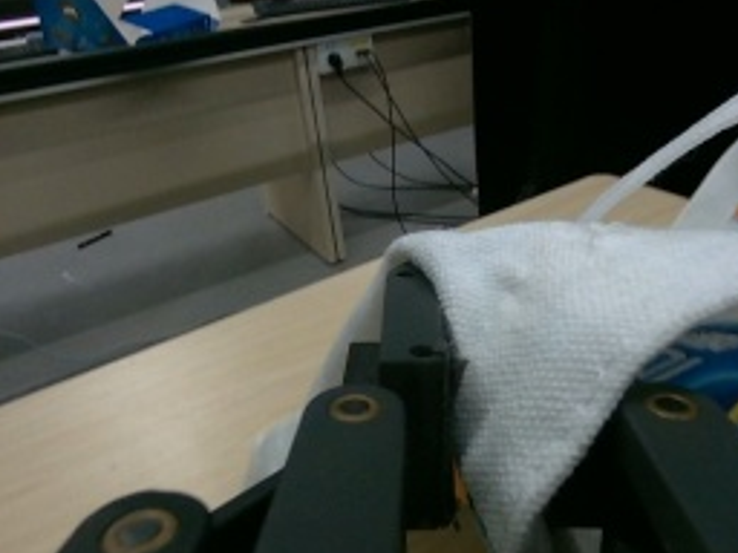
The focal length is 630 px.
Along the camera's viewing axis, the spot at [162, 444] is 1.5 feet out.
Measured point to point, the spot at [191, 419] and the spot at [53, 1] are 4.4 feet apart.
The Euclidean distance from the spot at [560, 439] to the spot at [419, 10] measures 6.3 feet.
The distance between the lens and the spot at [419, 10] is 5.9 feet.
